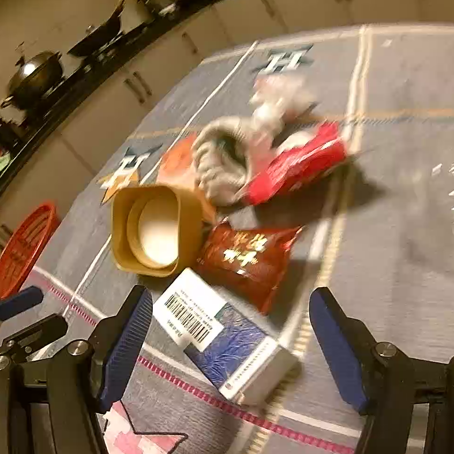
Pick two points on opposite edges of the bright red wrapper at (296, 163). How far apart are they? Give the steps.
Actual size ≈ 7.1 cm
Edge pixels: (244, 197), (339, 137)
Apparent size = √((339 − 244)² + (197 − 137)²) = 112 px
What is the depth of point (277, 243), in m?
0.156
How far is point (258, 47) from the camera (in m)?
0.459
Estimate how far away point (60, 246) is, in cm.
31.8
